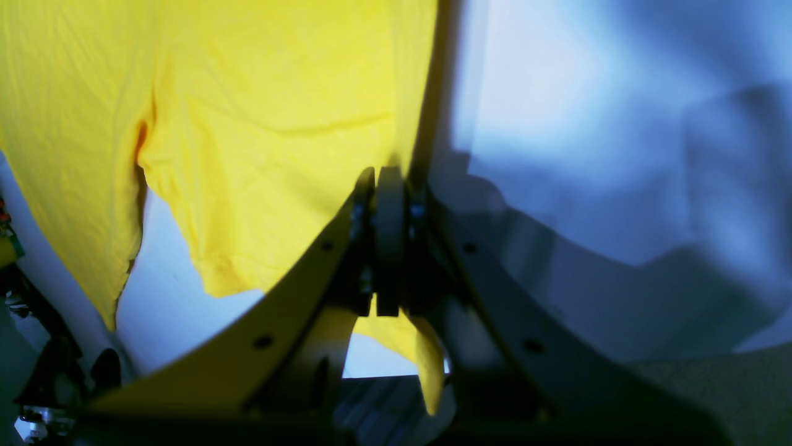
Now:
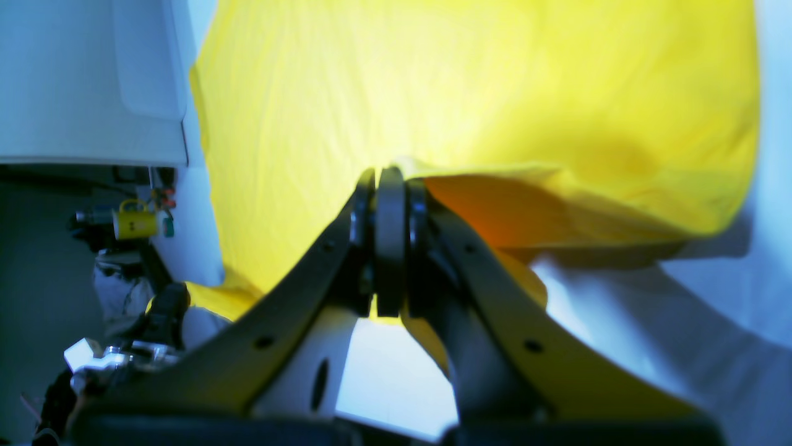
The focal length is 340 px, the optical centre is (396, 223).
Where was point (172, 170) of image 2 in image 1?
out of view
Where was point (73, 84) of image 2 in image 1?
out of view
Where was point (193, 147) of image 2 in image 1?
out of view
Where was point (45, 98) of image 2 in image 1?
out of view
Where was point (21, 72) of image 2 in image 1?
out of view
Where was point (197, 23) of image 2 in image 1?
out of view
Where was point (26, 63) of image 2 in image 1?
out of view
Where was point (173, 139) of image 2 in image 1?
out of view
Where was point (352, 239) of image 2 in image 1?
on the gripper
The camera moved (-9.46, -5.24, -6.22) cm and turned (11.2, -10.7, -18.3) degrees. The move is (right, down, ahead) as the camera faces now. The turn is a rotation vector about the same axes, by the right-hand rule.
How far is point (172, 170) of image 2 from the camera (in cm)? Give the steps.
In image 1: out of view, so can't triangulate
Depth by eye ≈ 86.4 cm
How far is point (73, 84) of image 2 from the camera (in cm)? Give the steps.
In image 1: out of view, so can't triangulate
Depth by eye ≈ 62.6 cm
